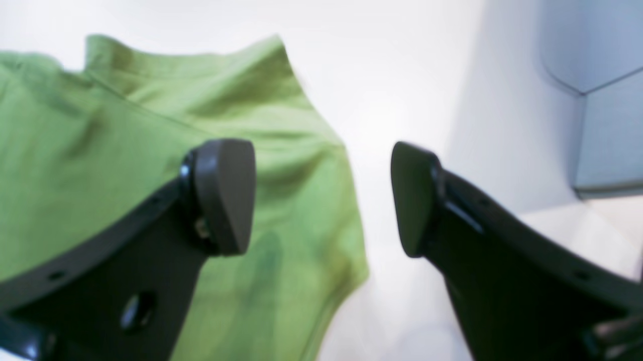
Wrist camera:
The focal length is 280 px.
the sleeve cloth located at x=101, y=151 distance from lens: 0.18 meters
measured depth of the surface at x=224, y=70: 0.21 meters
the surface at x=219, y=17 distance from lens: 0.21 meters
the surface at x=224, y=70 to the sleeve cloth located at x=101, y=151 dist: 0.10 meters
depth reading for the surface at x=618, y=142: 0.23 meters
